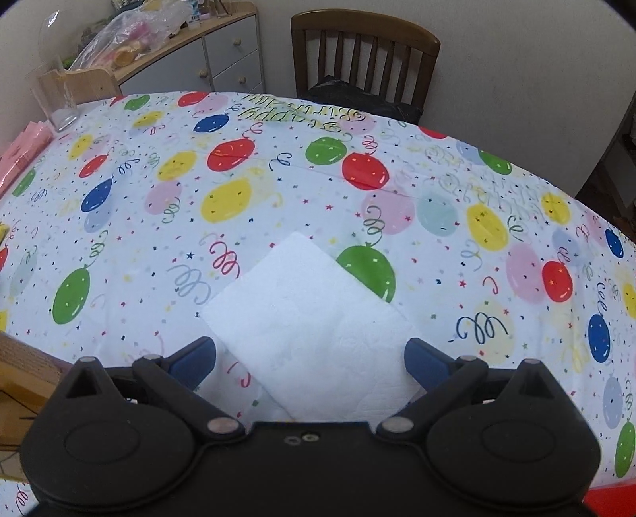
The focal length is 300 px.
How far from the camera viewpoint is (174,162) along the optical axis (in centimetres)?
24.8

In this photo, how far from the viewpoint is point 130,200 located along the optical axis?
8.80 inches

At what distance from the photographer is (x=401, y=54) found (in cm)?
62.9

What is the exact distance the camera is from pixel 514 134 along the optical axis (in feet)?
2.362

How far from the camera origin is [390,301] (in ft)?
0.572

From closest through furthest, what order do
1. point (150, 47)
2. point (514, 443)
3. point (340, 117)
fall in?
point (514, 443) < point (340, 117) < point (150, 47)

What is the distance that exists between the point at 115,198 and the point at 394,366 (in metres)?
0.270

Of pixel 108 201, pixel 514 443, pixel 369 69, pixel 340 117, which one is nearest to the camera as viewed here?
pixel 514 443

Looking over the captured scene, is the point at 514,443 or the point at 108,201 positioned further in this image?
the point at 108,201

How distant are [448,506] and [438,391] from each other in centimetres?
4.1

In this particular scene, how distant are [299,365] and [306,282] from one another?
5.1 cm

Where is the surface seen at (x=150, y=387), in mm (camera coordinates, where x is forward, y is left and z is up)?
(72, 47, -34)

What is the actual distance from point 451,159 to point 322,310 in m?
0.196

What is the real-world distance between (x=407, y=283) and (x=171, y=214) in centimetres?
18.2

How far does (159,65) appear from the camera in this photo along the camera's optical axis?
0.431m

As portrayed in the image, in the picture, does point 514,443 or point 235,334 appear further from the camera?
point 235,334

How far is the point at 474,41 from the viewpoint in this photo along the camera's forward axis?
0.538 metres

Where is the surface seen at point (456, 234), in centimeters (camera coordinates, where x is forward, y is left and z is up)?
(20.0, -10.6, 2.8)

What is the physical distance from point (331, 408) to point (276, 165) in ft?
0.622

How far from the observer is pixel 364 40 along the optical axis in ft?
2.137

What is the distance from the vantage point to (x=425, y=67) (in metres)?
0.590

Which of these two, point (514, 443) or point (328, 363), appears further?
point (328, 363)

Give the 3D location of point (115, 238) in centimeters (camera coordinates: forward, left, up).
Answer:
(20.3, 16.0, 2.7)
